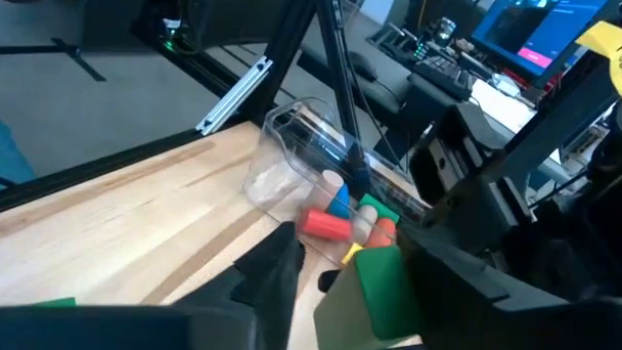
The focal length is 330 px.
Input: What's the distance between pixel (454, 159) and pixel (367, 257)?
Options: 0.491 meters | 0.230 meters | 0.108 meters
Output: 0.108 meters
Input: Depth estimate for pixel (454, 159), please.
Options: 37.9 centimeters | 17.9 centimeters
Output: 17.9 centimeters
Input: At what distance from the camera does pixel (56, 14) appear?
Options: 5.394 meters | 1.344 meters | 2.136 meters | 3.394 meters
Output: 2.136 meters
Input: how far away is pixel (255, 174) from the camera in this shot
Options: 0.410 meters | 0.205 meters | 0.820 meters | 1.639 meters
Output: 0.410 meters
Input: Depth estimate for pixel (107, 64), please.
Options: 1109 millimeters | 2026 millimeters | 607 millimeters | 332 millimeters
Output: 2026 millimeters
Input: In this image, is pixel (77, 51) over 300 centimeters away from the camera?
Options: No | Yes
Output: No
